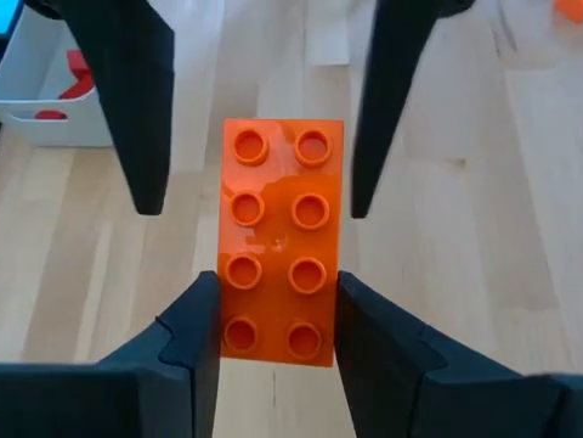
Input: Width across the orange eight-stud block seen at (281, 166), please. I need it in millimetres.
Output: 32 mm
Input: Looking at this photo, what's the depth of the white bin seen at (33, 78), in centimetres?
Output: 43.0 cm
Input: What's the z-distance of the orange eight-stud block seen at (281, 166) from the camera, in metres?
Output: 0.109 m
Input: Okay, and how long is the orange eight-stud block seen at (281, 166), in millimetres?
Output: 67 mm
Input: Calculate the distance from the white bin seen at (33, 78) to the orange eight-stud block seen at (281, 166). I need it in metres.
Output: 0.426 m
